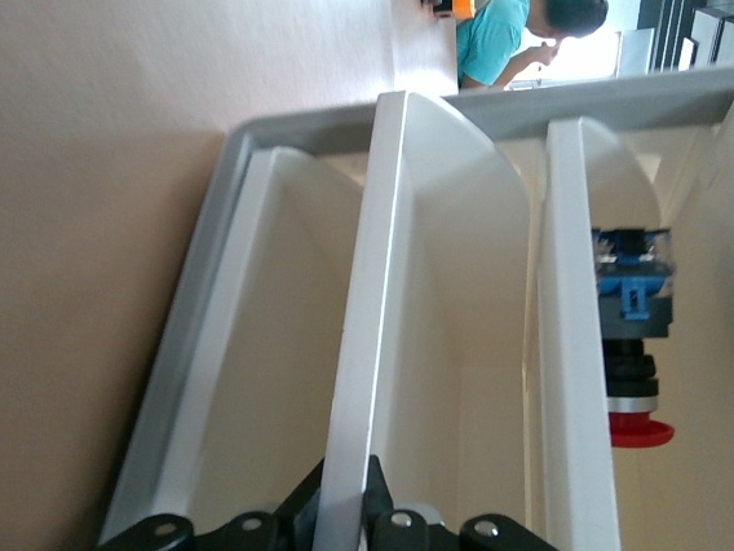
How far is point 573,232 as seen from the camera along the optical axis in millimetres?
173

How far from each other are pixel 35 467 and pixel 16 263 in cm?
5.8

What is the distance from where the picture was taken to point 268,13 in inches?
11.07

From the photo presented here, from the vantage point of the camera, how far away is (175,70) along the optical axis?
0.668 ft

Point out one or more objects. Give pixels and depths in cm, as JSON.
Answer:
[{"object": "red-capped button", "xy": [636, 373], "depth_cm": 17.0}]

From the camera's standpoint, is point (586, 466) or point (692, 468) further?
point (692, 468)

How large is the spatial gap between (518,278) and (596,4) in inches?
78.08

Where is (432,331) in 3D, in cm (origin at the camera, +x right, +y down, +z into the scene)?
(3.4, 2.9, 26.0)

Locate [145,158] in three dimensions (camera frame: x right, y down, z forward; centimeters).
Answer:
(-8.1, -4.3, 18.7)

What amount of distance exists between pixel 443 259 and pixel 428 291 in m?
0.020

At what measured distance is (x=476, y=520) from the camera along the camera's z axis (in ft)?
0.370

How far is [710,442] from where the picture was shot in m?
0.192

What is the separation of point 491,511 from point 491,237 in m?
0.164

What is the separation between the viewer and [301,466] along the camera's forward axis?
0.238 metres

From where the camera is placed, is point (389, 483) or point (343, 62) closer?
point (389, 483)

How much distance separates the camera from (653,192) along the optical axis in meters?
0.232

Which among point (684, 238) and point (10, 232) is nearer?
point (10, 232)

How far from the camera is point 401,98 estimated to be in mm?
198
